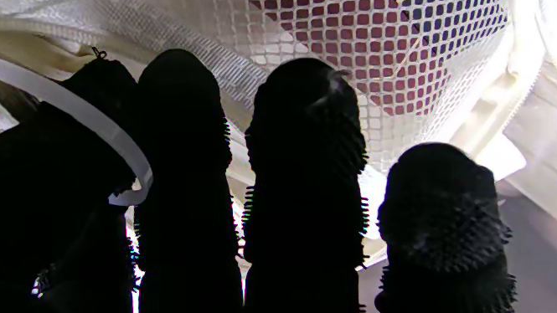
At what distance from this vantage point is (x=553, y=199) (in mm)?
467

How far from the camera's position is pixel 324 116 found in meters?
0.091

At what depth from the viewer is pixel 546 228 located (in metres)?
0.562

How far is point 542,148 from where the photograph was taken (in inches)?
13.15

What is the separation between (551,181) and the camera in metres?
0.406
